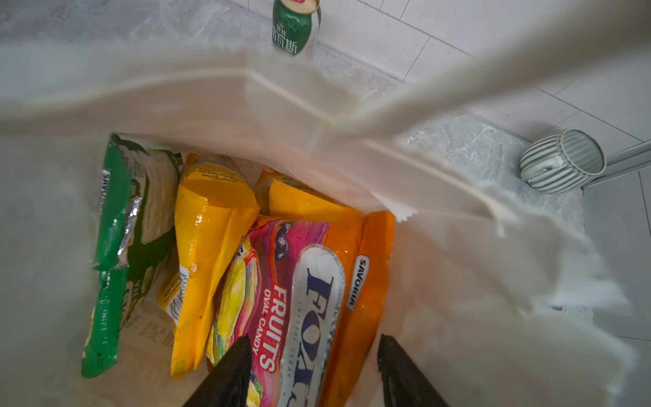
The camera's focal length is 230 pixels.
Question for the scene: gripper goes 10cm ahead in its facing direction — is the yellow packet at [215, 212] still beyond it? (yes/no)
no
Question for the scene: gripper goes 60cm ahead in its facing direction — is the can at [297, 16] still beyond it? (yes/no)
no
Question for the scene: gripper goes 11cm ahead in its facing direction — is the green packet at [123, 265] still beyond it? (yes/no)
no
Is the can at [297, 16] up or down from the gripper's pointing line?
up
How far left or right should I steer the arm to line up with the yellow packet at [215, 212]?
left 0.065m
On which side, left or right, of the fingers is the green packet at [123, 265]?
left
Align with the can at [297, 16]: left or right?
left
